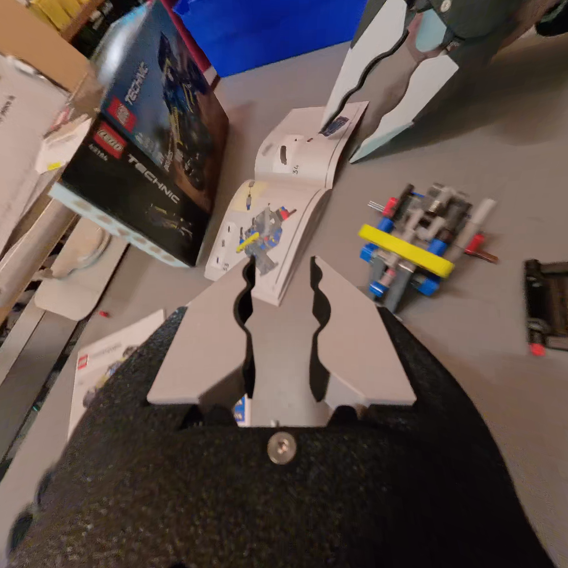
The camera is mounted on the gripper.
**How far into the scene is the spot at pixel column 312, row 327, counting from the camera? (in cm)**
20.5 centimetres

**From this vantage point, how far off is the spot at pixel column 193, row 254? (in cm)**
27.9 centimetres

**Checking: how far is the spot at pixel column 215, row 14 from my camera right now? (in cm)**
35.1 centimetres

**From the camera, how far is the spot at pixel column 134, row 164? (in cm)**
21.1 centimetres

